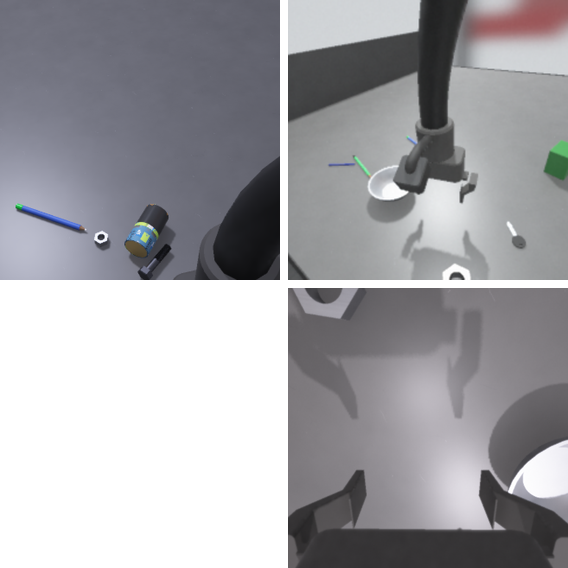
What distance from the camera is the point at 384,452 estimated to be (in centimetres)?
20.0

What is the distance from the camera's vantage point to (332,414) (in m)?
0.184

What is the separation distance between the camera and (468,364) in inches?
6.75

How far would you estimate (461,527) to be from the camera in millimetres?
237

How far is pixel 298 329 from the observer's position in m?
0.157

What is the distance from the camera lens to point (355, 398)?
0.587ft

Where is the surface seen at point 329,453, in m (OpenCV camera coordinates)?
(-0.091, 0.024, 0.198)

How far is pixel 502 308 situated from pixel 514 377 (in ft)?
0.166

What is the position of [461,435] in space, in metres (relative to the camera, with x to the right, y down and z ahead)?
(0.029, 0.006, 0.195)

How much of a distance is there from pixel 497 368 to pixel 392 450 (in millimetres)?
112

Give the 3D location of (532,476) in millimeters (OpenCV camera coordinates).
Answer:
(96, 45, 209)

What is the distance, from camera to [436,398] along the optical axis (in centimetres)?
18.1

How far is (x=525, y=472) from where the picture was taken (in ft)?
0.680

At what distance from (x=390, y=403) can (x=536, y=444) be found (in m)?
0.133

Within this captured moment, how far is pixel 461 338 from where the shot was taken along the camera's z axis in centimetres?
16.4

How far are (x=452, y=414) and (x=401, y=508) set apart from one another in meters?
0.113
